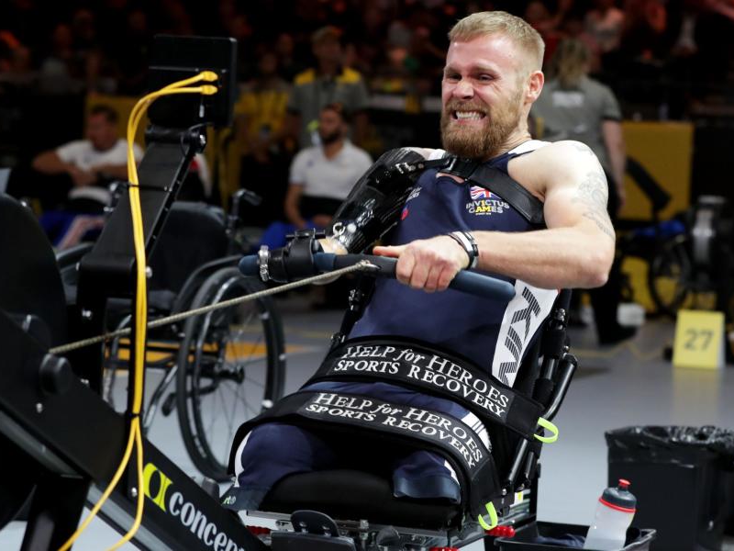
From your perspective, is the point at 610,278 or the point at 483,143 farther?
the point at 610,278

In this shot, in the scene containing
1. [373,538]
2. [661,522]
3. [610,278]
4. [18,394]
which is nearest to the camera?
[18,394]

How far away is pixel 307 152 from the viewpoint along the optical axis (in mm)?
17873

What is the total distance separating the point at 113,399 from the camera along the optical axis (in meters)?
9.91

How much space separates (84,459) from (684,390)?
858 cm

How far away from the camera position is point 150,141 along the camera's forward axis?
17.0ft

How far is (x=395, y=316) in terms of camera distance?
5.70m

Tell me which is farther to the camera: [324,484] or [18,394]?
[324,484]

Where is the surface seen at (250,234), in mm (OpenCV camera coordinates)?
(-756, -266, 18214)

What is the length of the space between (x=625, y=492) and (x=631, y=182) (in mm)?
13121

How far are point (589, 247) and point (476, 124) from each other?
741 millimetres

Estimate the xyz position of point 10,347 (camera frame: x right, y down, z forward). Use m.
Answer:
(-0.50, 0.10, 3.91)

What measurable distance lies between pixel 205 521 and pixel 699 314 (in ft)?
31.9

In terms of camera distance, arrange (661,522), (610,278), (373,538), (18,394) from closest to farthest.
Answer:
1. (18,394)
2. (373,538)
3. (661,522)
4. (610,278)

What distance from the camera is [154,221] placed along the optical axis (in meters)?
4.80

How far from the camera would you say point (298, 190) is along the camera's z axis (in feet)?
58.8

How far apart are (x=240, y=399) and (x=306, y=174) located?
6786 millimetres

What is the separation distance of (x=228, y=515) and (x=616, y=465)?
3053 mm

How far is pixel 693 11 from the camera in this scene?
25.1 metres

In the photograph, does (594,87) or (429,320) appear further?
(594,87)

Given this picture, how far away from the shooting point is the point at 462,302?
5591mm

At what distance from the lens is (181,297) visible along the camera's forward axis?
345 inches

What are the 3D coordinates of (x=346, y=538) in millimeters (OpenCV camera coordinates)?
(-36, 464, 4933)
